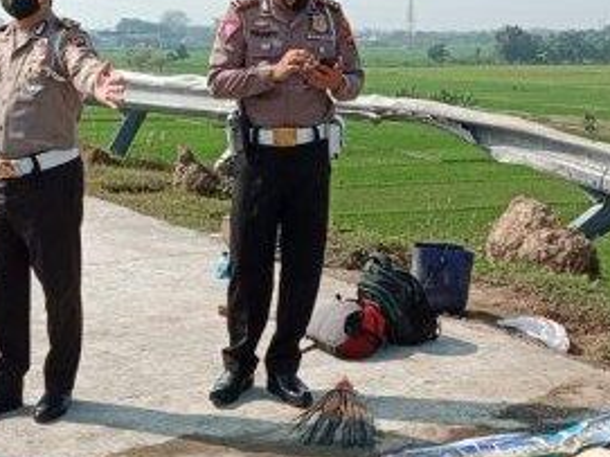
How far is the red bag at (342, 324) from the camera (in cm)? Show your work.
Edges: (307, 328), (387, 328)
True size ≈ 38.7 cm
Size in the image = 387 − 307 = 80 px
Focal length ≈ 1280 px
Depth = focal length × true size ÷ size in the image = 1280 × 38.7 ÷ 80 = 619.2 cm
